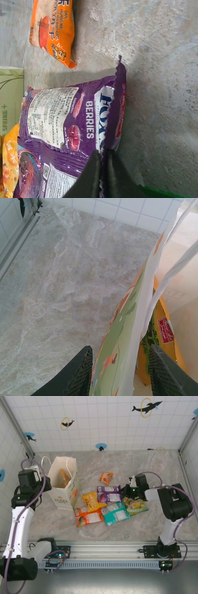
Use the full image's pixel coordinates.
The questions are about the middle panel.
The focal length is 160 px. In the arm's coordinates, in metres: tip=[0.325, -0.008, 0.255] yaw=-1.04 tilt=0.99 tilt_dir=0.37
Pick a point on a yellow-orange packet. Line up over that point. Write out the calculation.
Yellow-orange packet: pixel (162, 334)
Spot straight below the gripper: (91, 374)
Error right in the image ≈ 0.080 m
Error up in the image ≈ 0.041 m
Image right, in the arm's axes = (cos(yaw), sin(yaw)) = (cos(-1.04), sin(-1.04)) = (0.506, -0.862)
Image up, in the arm's axes = (-sin(yaw), cos(yaw)) = (0.862, 0.506)
Move = error right × image right + error up × image up = 0.080 × (0.506, -0.862) + 0.041 × (0.862, 0.506) = (0.076, -0.048) m
New position = tip + move = (0.325, -0.008) + (0.076, -0.048) = (0.401, -0.056) m
Distance to move = √(0.076² + (-0.048)²) = 0.090 m
Lined up already (within 0.02 m)? 0.090 ≥ 0.02, so no
